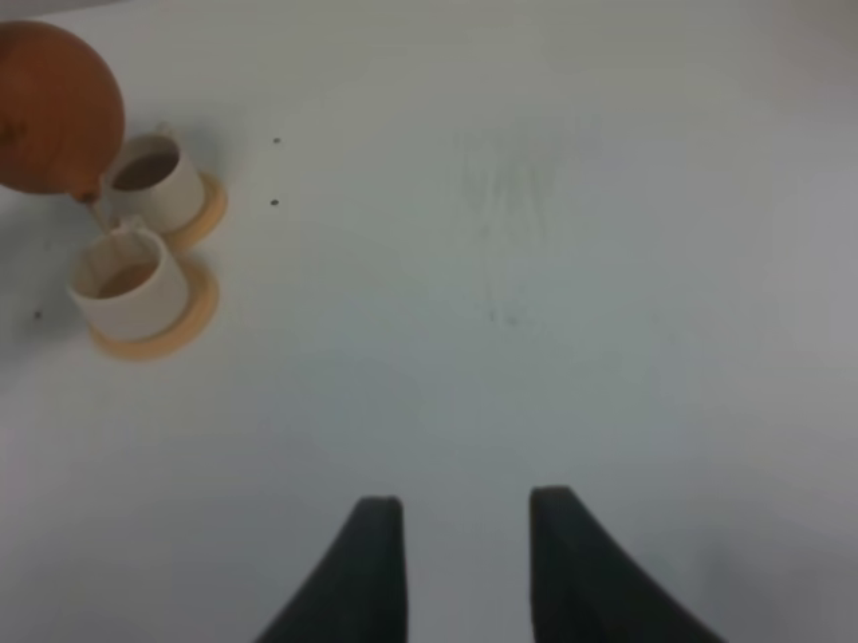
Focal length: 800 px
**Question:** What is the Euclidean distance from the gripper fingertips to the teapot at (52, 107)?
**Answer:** The gap from the gripper tips to the teapot at (52, 107) is around 37.0 centimeters.

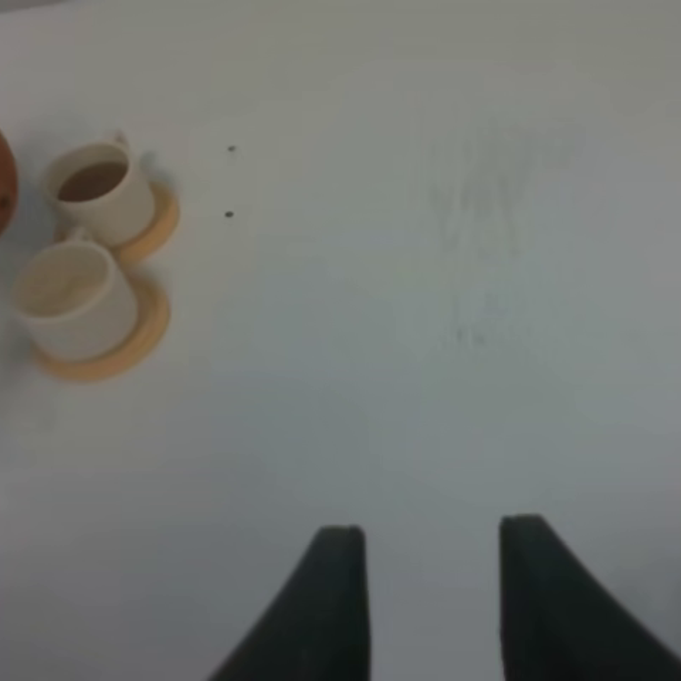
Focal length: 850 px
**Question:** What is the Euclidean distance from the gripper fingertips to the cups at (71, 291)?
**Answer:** The gap from the gripper tips to the cups at (71, 291) is around 41.8 centimeters.

